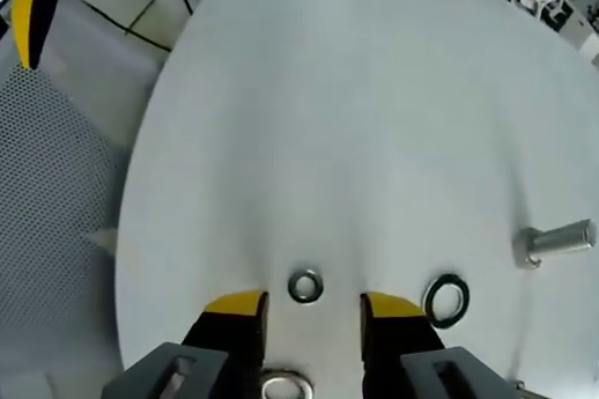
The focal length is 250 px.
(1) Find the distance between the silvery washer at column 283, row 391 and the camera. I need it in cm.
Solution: About 10.3 cm
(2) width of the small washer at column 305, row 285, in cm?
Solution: About 1.8 cm
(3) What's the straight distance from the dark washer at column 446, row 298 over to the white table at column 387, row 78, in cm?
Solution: About 16.0 cm
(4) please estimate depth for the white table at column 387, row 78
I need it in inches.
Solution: About 6.6 in
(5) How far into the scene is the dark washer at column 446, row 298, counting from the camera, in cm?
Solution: About 11.7 cm
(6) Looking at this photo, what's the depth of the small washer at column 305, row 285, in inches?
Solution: About 4.9 in
